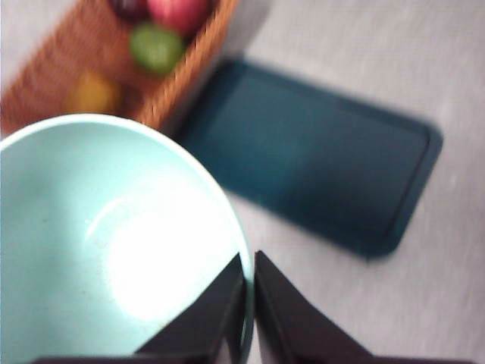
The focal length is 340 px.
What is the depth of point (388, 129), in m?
0.362
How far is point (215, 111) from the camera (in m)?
0.404
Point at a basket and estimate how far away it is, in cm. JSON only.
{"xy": [89, 39], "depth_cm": 43.8}
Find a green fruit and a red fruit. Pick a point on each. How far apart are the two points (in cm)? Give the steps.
Green fruit: at (157, 48), depth ≈ 37.9 cm
Red fruit: at (180, 15), depth ≈ 38.3 cm
Difference across the image ≈ 4.6 cm
Depth difference = 38.3 - 37.9 = 0.4 cm
Distance = √(difference across the image² + depth difference²) = √(4.6² + 0.4²) = 4.6 cm
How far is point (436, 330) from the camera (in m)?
0.299
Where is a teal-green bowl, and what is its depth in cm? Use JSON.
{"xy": [120, 227], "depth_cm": 15.2}
